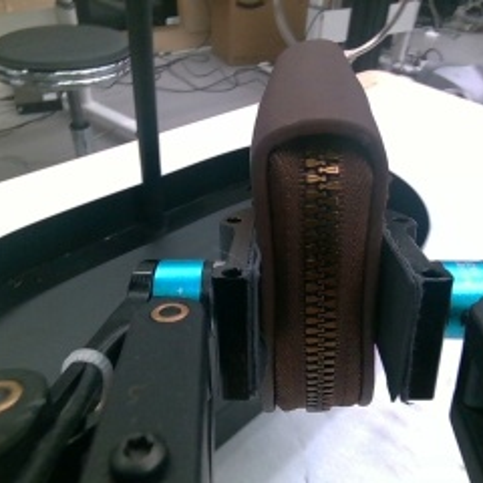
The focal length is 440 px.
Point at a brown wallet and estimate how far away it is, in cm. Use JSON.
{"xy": [316, 250], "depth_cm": 8.9}
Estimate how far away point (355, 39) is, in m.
1.253
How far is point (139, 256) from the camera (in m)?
0.268
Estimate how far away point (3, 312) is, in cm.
22.7
